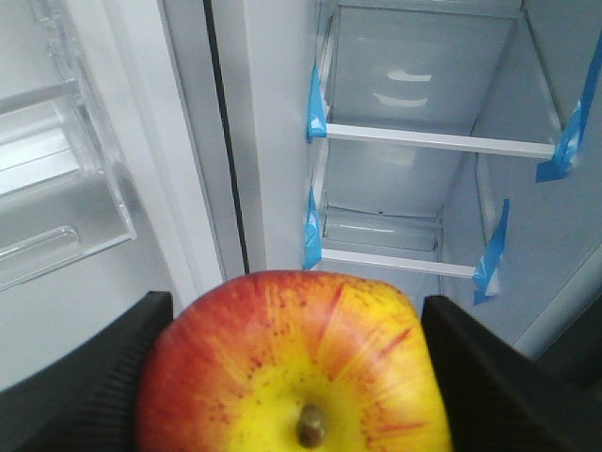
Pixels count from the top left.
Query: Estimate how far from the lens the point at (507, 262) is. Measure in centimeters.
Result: 74.9 centimeters or so.
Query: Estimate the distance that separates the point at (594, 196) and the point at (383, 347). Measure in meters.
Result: Somewhere around 0.545 meters.
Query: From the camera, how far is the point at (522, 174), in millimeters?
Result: I'd say 766 millimeters.
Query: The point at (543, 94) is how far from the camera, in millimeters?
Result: 723 millimeters from the camera.
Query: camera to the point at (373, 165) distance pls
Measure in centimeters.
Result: About 116.4 centimeters from the camera.
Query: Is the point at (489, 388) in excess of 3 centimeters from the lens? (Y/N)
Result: Y
